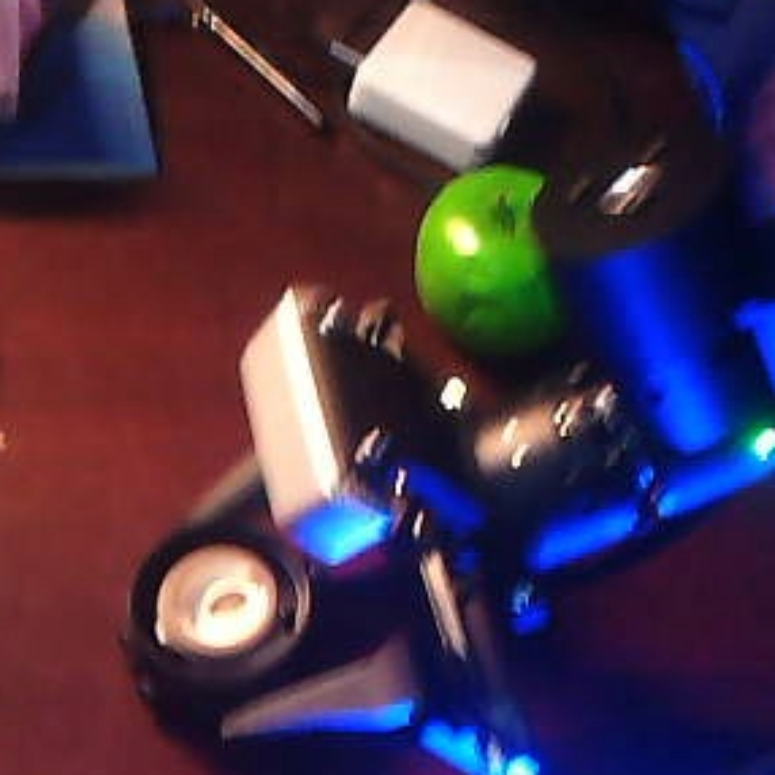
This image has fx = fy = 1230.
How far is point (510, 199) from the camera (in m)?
0.534
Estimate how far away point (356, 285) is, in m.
0.577
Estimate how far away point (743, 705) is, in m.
0.493
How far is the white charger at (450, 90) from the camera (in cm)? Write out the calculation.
True span ~ 8.0 cm
Opposite edges: (371, 48), (508, 121)
Span in the image = sqrt((508 - 371)**2 + (121 - 48)**2) = 155 px
Depth = focal length * true span / span in the image = 1230 * 8.0 / 155 = 63.5 cm
